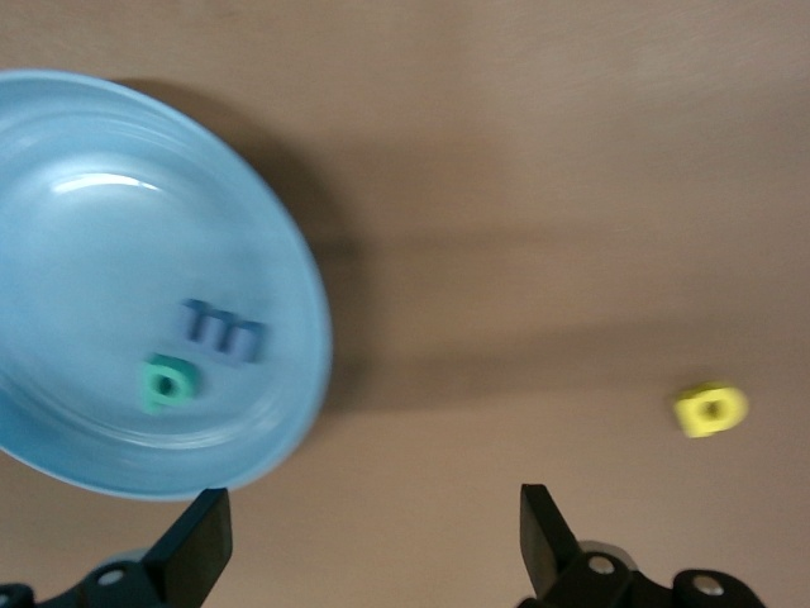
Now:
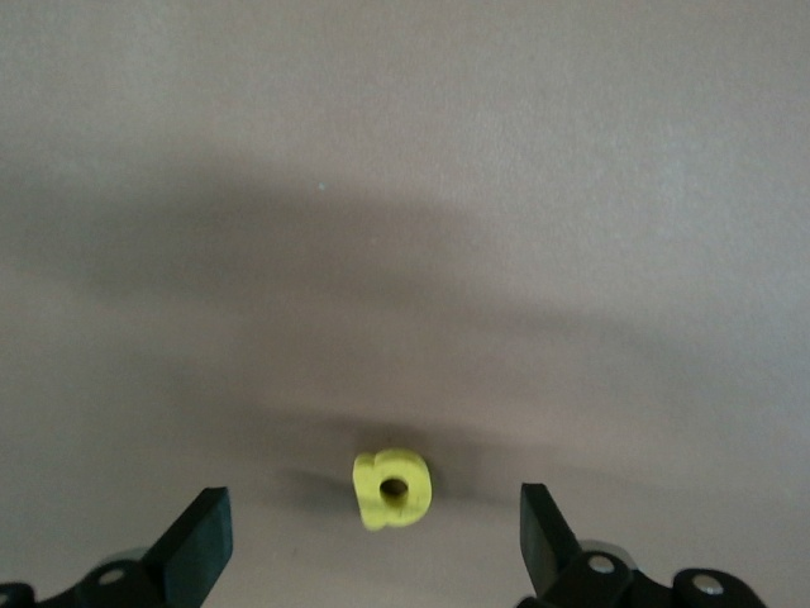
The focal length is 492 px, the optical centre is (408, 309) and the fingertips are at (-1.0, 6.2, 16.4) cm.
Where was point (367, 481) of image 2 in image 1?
[690, 407]
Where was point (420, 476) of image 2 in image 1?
[734, 398]
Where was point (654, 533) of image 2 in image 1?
out of view
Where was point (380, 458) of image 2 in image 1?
[698, 391]
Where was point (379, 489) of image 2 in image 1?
[700, 411]
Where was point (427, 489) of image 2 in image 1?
[742, 404]
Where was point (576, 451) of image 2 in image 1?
out of view
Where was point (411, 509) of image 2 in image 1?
[729, 418]
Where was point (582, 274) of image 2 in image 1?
out of view
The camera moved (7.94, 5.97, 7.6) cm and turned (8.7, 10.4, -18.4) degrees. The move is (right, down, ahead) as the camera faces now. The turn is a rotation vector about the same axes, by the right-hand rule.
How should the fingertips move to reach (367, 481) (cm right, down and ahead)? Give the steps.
Match in image 1: (690, 407)
Lens distortion: small
Corrected for the turn = (690, 407) rotated by (-8.7, -10.4, 18.4) degrees = (540, 546)
Parallax in x = 540 - 367 = 173 px
Pixels from centre = 540 - 408 = 132 px
Depth = (focal length · move right - pixels from centre · move ahead) / parallax = (492 · 7.94 - 132 · 7.6) / 173 = (3906.48 - 1003.2) / 173 = 2903.28 / 173 = 16.8 cm
Right of the camera = (x - centre x) · depth / focal length = (367 - 408) · 16.8 / 492 = -1.4 cm
Down from the camera = (y - centre y) · depth / focal length = (481 - 309) · 16.8 / 492 = 5.9 cm
From the fingertips = (right, down, depth) - fingertips = (-1.4, 5.9, 16.8) - (-1.0, 6.2, 16.4) = (-0.4, -0.3, 0.4) cm
Between the fingers? yes
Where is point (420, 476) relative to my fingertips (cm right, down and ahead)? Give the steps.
Match in image 1: (734, 398)
Lens distortion: small
Corrected for the turn = (734, 398) rotated by (-8.7, -10.4, 18.4) degrees = (580, 548)
Parallax in x = 580 - 420 = 160 px
Pixels from centre = 580 - 408 = 172 px
Depth = (focal length · move right - pixels from centre · move ahead) / parallax = (492 · 7.94 - 172 · 7.6) / 160 = (3906.48 - 1307.2) / 160 = 2599.28 / 160 = 16.2 cm
Right of the camera = (x - centre x) · depth / focal length = (420 - 408) · 16.2 / 492 = 0.4 cm
Down from the camera = (y - centre y) · depth / focal length = (476 - 309) · 16.2 / 492 = 5.5 cm
From the fingertips = (right, down, depth) - fingertips = (0.4, 5.5, 16.2) - (-1.0, 6.2, 16.4) = (1.4, -0.7, -0.2) cm
Between the fingers? yes
